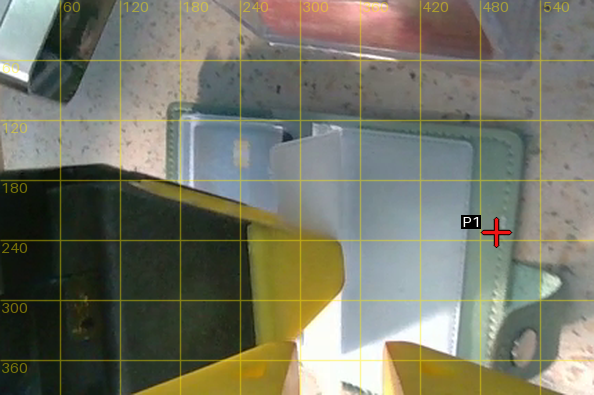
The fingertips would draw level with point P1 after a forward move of 7 cm.
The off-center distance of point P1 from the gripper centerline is 5 cm to the right.
